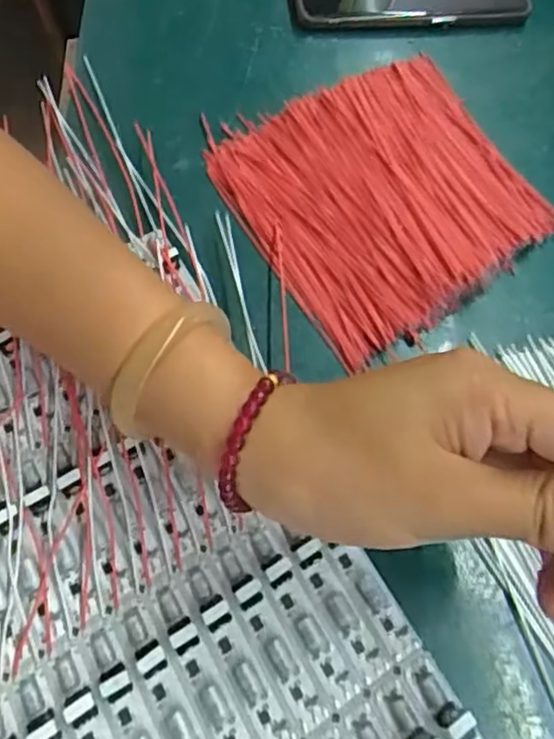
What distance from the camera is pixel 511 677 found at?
1.030 ft

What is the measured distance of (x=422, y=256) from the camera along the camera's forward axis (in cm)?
35.0

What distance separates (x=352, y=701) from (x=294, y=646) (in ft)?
0.091

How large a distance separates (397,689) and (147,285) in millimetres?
186

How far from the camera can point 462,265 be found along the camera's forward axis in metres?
0.351

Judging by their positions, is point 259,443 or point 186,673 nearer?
point 259,443

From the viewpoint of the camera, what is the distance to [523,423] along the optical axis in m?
0.216

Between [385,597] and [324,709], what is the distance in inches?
1.86

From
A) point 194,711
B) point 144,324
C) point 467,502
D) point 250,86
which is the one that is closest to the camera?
point 467,502

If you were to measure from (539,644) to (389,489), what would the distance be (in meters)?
0.138

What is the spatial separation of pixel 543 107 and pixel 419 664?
0.320m

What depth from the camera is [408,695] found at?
30.6cm

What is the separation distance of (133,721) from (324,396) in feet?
0.500

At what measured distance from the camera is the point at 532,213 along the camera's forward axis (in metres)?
0.375

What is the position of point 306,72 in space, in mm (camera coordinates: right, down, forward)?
(21, -197, 413)

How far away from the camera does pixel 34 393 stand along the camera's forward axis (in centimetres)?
31.9

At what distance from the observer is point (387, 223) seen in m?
0.356

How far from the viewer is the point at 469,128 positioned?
396 mm

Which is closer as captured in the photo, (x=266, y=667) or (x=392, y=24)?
(x=266, y=667)

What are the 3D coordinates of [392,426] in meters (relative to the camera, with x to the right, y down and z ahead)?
(0.034, 0.015, 0.221)

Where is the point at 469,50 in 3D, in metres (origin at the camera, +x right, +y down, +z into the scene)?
(0.133, -0.219, 0.434)

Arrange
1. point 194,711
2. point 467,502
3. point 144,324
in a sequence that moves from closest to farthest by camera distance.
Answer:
point 467,502 → point 144,324 → point 194,711

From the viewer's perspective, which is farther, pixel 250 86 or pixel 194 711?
pixel 250 86
